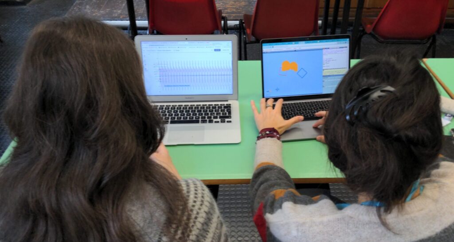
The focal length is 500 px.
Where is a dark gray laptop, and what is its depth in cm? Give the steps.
Pixel: (303, 77)
Edge pixels: (285, 140), (315, 36)
Size in the image = √((315 − 285)² + (140 − 36)²) = 108 px
Real size ≈ 33.6 cm
Distance from the camera = focal length × real size / size in the image = 500 × 33.6 / 108 = 155.6 cm
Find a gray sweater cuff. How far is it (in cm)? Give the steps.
Pixel: (268, 152)
Edge pixels: (256, 152), (282, 151)
Size in the image = √((282 − 256)² + (152 − 151)²) = 26 px
Real size ≈ 7.1 cm
Distance from the camera = focal length × real size / size in the image = 500 × 7.1 / 26 = 136.5 cm
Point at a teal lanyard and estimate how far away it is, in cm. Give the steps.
Pixel: (381, 204)
Edge pixels: (338, 208), (423, 189)
Size in the image = √((423 − 338)² + (208 − 189)²) = 87 px
Real size ≈ 18.1 cm
Distance from the camera = focal length × real size / size in the image = 500 × 18.1 / 87 = 104.0 cm
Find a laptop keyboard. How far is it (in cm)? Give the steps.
Pixel: (195, 113)
Edge pixels: (160, 112), (231, 113)
Size in the image = √((231 − 160)² + (113 − 112)²) = 71 px
Real size ≈ 21.8 cm
Distance from the camera = focal length × real size / size in the image = 500 × 21.8 / 71 = 153.5 cm
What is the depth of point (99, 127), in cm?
90.5
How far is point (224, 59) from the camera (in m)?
1.548
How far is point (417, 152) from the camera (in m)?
0.973
